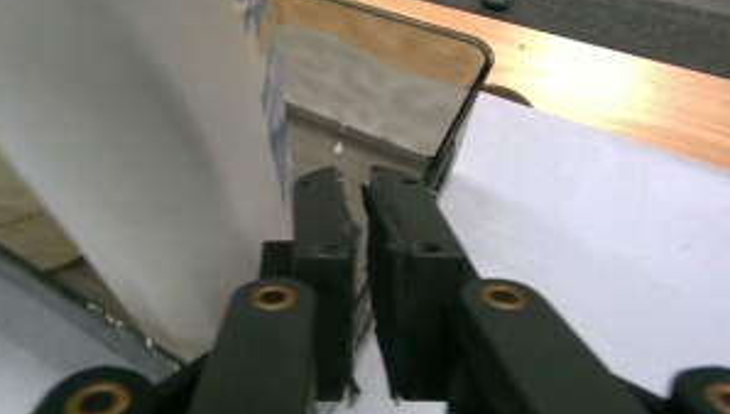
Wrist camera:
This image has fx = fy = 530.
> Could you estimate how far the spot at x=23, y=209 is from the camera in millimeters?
178 millimetres
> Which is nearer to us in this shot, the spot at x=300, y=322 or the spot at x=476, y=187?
The spot at x=300, y=322
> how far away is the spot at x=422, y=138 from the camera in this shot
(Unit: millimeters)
256 millimetres
